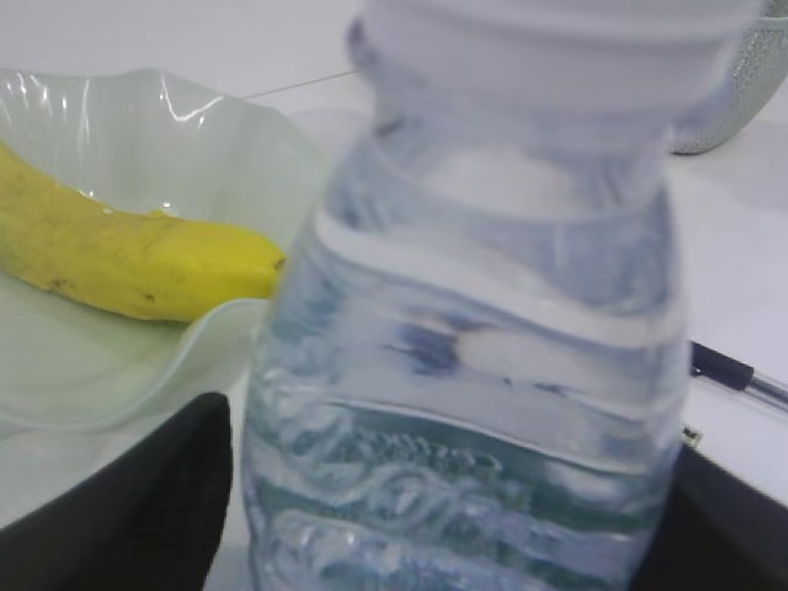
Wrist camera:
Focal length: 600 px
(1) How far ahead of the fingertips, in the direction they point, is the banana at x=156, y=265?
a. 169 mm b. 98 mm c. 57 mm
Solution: b.
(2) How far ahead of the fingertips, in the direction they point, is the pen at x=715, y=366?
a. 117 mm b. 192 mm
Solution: a.
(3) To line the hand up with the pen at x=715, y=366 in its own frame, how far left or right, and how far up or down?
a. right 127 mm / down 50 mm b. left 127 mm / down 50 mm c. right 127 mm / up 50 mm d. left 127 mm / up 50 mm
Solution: a.
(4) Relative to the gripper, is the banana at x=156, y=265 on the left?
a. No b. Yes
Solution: b.
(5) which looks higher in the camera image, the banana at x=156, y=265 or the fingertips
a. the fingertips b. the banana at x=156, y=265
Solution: b.
